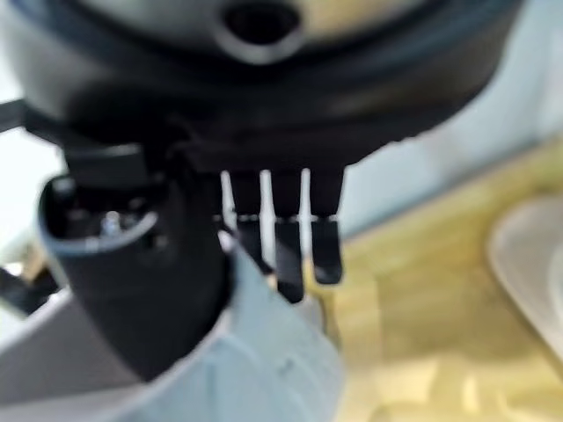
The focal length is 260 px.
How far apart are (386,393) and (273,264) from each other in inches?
9.25

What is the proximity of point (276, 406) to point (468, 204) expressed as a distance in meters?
0.312

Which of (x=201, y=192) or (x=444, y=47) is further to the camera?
(x=201, y=192)

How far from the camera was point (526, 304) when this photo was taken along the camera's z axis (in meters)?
0.224

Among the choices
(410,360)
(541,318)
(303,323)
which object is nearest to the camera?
(303,323)

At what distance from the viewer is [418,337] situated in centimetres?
29.7

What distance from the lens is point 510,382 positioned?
0.214 metres

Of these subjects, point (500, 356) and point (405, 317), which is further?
point (405, 317)

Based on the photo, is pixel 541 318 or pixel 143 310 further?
pixel 541 318

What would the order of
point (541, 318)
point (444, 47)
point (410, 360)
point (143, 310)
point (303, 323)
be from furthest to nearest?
point (410, 360)
point (541, 318)
point (303, 323)
point (143, 310)
point (444, 47)

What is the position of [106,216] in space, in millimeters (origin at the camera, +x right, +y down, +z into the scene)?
(-41, -1, 62)

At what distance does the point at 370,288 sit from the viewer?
0.383m

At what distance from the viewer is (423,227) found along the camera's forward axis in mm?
327

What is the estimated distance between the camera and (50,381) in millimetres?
77

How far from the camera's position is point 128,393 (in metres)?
0.079

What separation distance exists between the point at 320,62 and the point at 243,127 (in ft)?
0.062

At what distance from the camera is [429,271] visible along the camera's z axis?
13.04 inches

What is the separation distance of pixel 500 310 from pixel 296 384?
0.270 meters

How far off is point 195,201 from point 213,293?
0.090ft

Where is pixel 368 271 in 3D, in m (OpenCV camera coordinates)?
(0.125, 0.075, 0.382)

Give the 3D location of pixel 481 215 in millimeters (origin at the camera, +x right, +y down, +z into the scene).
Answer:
(220, -4, 290)

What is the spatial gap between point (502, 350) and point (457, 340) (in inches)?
1.51

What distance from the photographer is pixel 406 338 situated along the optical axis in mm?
305
